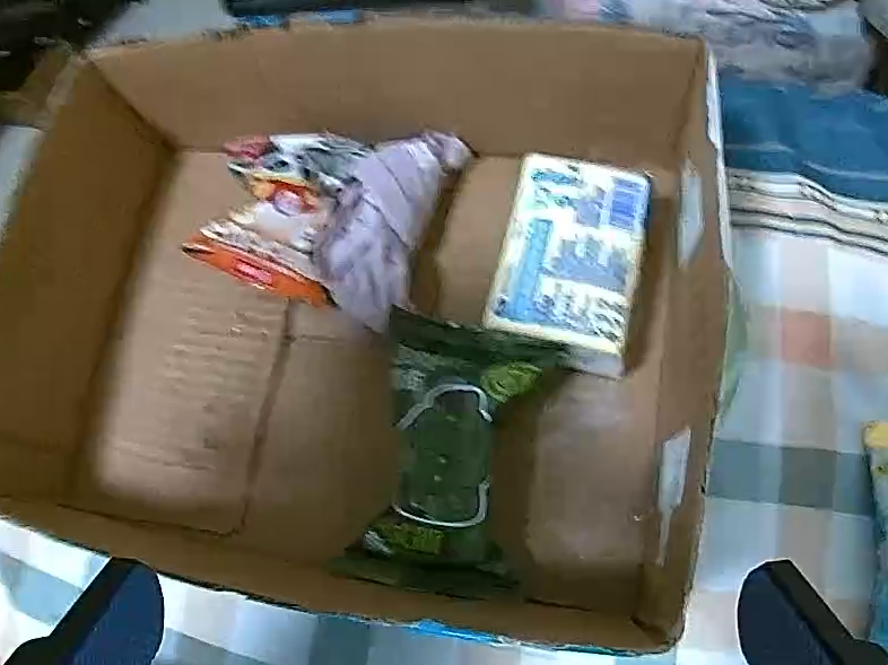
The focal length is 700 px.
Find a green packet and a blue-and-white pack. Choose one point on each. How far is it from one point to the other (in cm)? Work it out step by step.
Green packet: pixel (449, 447), depth ≈ 29.5 cm
Blue-and-white pack: pixel (573, 250), depth ≈ 31.1 cm
Offset in the image plane ≈ 10.4 cm
Depth offset = 31.1 - 29.5 = 1.6 cm
Total distance = sqrt(offset in the image plane^2 + depth offset^2) = sqrt(10.4^2 + 1.6^2) = 10.5 cm
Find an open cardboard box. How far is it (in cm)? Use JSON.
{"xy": [36, 300], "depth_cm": 33.6}
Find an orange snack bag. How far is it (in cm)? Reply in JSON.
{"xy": [262, 244], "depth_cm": 34.8}
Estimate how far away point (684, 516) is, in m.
0.24
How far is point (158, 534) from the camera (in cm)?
33.5
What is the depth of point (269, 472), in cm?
35.6
